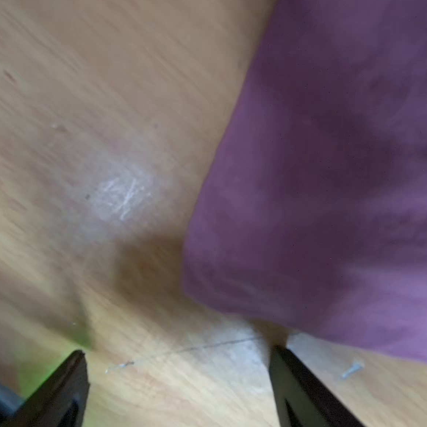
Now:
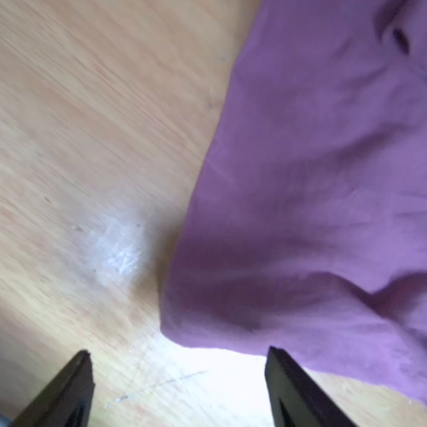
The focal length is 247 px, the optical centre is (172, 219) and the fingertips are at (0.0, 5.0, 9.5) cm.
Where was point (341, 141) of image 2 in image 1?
out of view
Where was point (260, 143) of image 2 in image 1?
out of view
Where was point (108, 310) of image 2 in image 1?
[108, 254]
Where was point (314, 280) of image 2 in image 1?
out of view
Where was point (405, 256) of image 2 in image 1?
out of view
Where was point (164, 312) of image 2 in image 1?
[190, 260]
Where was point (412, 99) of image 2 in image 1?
out of view
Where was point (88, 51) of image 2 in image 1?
out of view
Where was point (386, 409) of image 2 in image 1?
out of view
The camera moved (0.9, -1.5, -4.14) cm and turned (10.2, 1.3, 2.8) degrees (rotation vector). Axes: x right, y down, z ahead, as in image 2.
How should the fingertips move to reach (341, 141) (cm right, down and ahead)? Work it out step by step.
Same point in image 1: out of view, so can't triangulate
Depth by eye ≈ 10.3 cm
Right of the camera ≈ 7.0 cm
Down from the camera ≈ -3.1 cm
From the fingertips = (right, down, depth) − fingertips = (7.0, -3.1, 10.3) − (0.0, 5.0, 9.5) = (7.0, -8.1, 0.8) cm
Would closing now pinch that exact spot? no
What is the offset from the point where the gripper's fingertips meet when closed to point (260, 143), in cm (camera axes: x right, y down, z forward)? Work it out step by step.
Same point in image 1: out of view, so can't triangulate
Depth by eye ≈ 10.6 cm
Right of the camera ≈ 3.8 cm
Down from the camera ≈ -3.1 cm
From the fingertips = (right, down, depth) − fingertips = (3.8, -3.1, 10.6) − (0.0, 5.0, 9.5) = (3.8, -8.1, 1.1) cm
Would closing now pinch that exact spot? no
